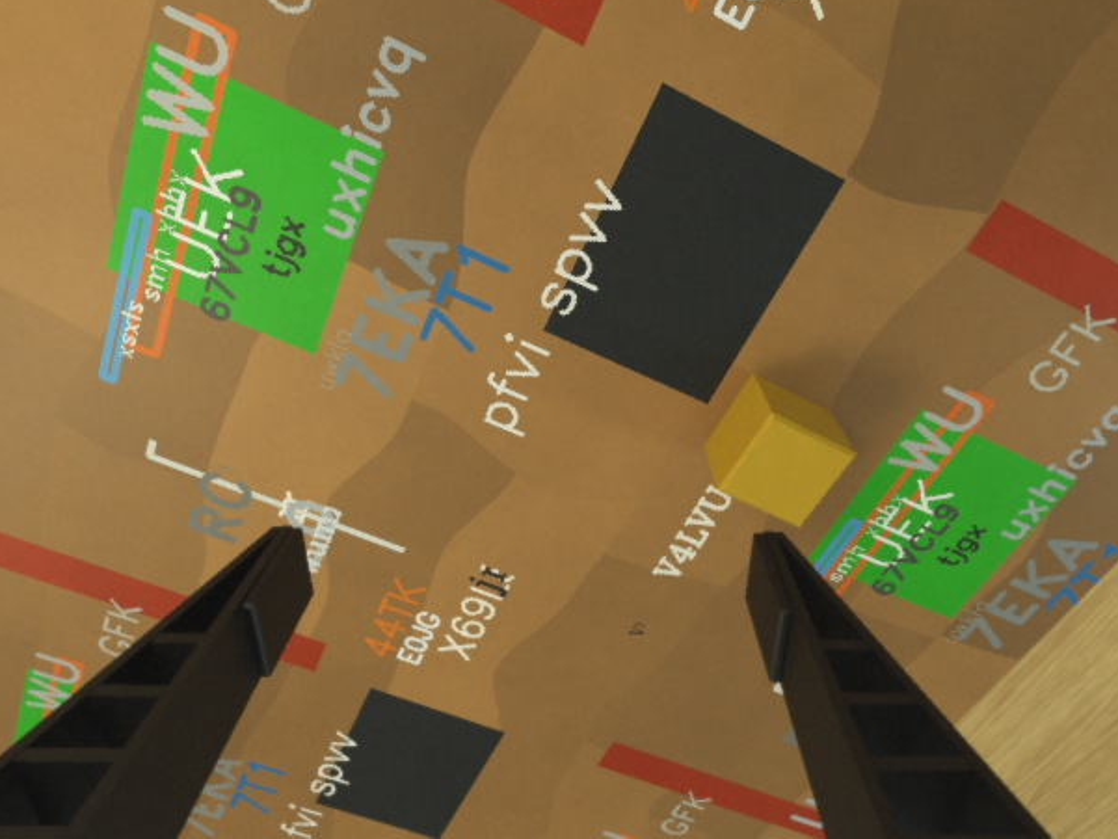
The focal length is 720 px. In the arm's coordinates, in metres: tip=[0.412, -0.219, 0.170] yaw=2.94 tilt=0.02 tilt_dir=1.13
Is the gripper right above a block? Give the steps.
Block: pixel (778, 451)
Spot straight below the gripper: (559, 319)
Gap right in the picture ≈ 0.072 m
Gap up in the picture ≈ -0.033 m
Picture right, in the arm's axes = (cos(yaw), sin(yaw)) = (cos(2.94), sin(2.94)) = (-0.980, 0.200)
Picture up, in the arm's axes = (-sin(yaw), cos(yaw)) = (-0.200, -0.980)
Move = gap right · picture right + gap up · picture up = 0.072 · (-0.980, 0.200) + (-0.033) · (-0.200, -0.980) = (-0.064, 0.047) m
Target = tip + move = (0.412, -0.219) + (-0.064, 0.047) = (0.348, -0.172) m
Length of the move = √((-0.064)² + 0.047²) = 0.079 m
Lined up (within 0.02 m)? 0.079 ≥ 0.02, so no
